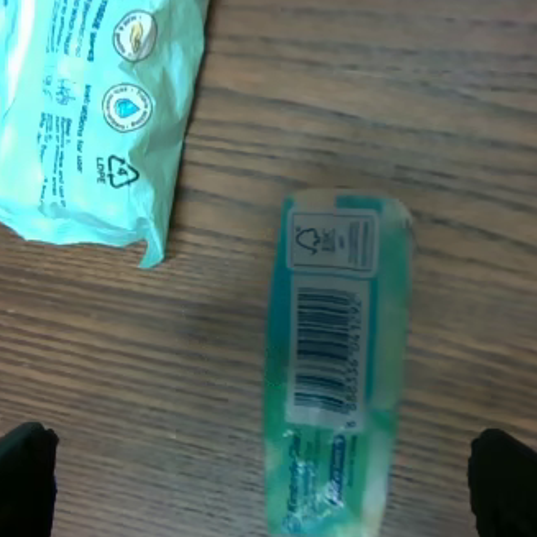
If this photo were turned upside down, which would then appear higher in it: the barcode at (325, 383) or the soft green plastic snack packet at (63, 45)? the barcode
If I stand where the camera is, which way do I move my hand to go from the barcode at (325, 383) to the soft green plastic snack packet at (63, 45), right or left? left
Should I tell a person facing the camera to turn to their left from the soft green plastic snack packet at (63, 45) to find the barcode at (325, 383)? yes
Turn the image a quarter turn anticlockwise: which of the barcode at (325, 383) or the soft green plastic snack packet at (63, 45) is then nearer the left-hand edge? the soft green plastic snack packet
